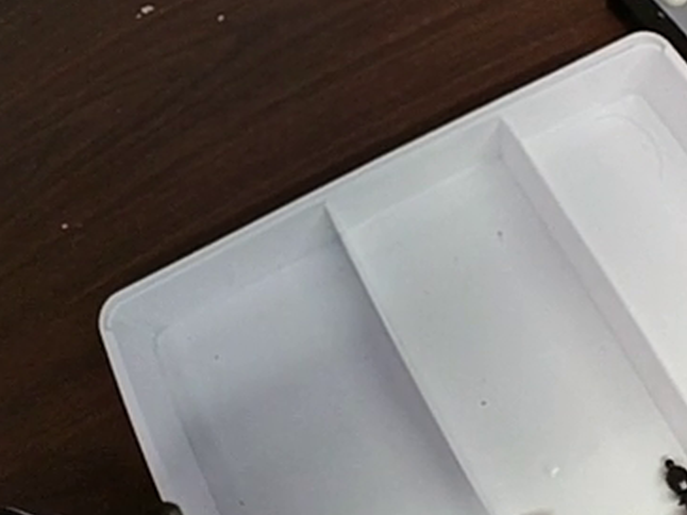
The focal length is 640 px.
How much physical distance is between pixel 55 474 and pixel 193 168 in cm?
16.3

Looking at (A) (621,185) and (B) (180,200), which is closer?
(A) (621,185)

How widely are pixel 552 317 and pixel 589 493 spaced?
0.073m

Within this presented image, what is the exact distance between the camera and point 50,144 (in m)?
0.338

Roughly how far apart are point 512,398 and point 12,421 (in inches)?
9.39

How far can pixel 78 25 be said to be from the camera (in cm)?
36.9

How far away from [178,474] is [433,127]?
0.622 ft

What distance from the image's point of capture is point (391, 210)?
10.87 inches

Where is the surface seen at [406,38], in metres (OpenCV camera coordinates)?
(0.031, -0.113, 0.313)

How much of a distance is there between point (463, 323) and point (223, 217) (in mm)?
122

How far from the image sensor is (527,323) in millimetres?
250

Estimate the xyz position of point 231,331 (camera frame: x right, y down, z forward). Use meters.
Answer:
(-0.049, 0.032, 0.275)

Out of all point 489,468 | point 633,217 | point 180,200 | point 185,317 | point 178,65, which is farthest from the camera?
point 178,65

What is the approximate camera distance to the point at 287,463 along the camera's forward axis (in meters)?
0.251

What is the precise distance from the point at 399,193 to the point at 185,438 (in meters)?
0.139

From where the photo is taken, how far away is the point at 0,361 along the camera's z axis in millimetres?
298

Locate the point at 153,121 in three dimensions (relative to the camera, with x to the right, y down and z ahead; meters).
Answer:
(-0.103, -0.071, 0.327)

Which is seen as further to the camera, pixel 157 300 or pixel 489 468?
pixel 157 300

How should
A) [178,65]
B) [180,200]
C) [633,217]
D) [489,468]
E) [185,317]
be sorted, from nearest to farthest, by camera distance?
[489,468] → [633,217] → [185,317] → [180,200] → [178,65]

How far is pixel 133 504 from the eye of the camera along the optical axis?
260 millimetres

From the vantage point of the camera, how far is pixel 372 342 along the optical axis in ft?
0.856

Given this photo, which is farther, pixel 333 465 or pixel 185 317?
pixel 185 317

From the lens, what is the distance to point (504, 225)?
0.266 m
